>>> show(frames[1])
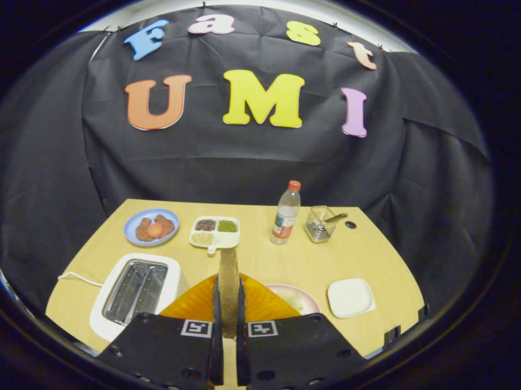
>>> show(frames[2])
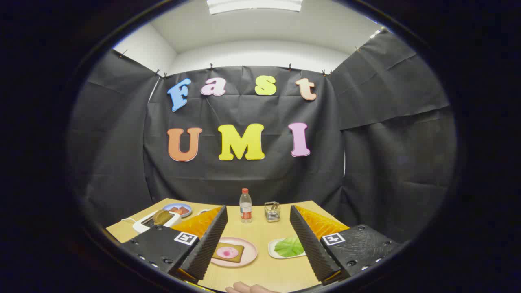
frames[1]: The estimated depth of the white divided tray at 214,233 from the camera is 54.5 cm.
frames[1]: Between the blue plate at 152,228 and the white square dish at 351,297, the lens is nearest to the white square dish.
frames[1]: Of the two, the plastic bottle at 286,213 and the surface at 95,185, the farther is the surface at 95,185.
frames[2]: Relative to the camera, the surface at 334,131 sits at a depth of 101.6 cm.
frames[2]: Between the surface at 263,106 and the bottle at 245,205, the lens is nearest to the bottle at 245,205.
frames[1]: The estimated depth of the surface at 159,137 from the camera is 65.5 cm.
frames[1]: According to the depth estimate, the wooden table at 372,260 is 48.9 cm from the camera.
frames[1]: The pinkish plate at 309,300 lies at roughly 32.2 cm from the camera.
